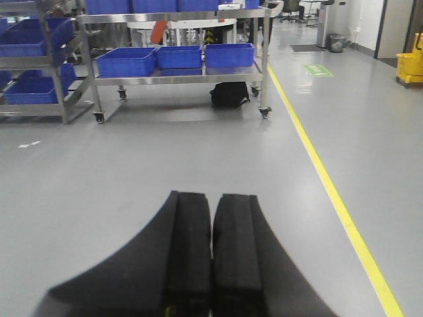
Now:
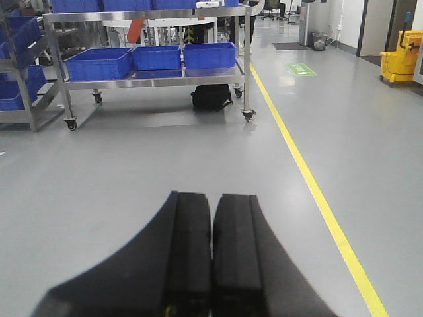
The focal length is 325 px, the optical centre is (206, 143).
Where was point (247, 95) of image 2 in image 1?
[264, 93]
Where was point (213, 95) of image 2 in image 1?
[231, 93]
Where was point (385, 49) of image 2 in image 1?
[403, 51]
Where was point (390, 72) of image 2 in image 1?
[406, 74]
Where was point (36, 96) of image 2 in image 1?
[67, 91]
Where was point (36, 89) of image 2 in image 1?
[67, 85]
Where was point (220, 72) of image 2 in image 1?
[238, 71]
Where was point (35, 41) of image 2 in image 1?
[67, 42]
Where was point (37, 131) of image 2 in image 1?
[68, 124]
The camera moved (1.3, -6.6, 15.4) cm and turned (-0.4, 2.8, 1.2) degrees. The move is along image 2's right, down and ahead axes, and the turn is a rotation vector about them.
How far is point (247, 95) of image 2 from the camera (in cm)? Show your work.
Same point in image 1: (264, 93)
Lens distortion: small
With the camera's turn undone = (264, 93) rotated by (0.4, -2.8, -1.2) degrees = (247, 90)
Disparity in y = 90 − 95 = -5 px, too small to triangulate
Depth ≈ 251.7 cm
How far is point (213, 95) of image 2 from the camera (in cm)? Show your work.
Same point in image 1: (231, 93)
Lens distortion: small
With the camera's turn undone = (231, 93) rotated by (0.4, -2.8, -1.2) degrees = (214, 90)
Disparity in y = 90 − 95 = -5 px, too small to triangulate
Depth ≈ 282.2 cm
